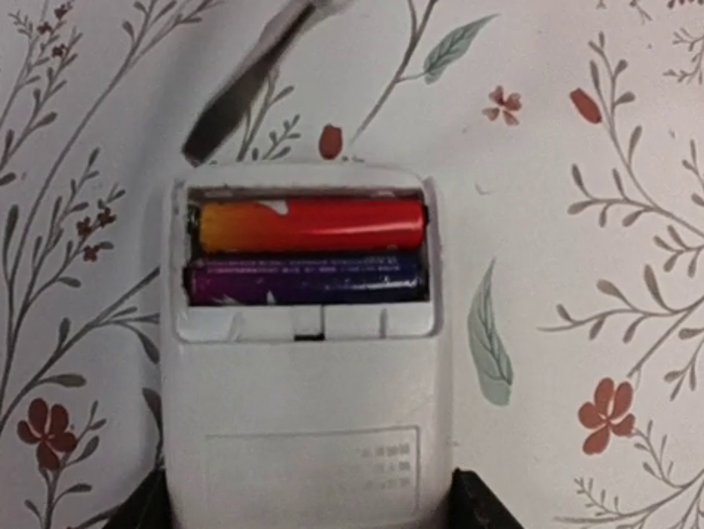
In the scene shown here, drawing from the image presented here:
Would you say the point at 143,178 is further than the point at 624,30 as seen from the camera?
No

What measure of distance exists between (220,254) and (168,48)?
5.7cm

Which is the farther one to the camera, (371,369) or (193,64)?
(193,64)

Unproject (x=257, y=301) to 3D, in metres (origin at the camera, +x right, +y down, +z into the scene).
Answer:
(-0.017, 0.007, 0.090)

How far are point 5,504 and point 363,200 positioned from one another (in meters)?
0.11

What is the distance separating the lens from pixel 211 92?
0.11 meters

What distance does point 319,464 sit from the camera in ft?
0.28

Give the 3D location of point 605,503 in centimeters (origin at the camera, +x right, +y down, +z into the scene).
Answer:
(6.5, 6.1, 10.9)

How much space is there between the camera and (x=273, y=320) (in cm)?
8.8

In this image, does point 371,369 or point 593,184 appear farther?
point 593,184

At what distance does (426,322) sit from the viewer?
0.09 metres

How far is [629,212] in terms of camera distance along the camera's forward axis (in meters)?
0.12

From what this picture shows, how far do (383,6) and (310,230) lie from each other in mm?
66

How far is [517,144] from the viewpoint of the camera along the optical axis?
0.384ft

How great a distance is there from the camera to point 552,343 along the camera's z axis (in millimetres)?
112

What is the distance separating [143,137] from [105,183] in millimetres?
14

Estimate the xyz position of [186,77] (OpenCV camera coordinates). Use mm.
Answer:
(-39, -44, 108)

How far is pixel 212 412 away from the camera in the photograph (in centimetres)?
8.3

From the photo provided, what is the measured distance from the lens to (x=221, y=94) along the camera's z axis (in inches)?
4.29

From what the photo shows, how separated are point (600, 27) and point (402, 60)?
2.60 inches

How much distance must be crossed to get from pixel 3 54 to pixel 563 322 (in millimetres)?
158
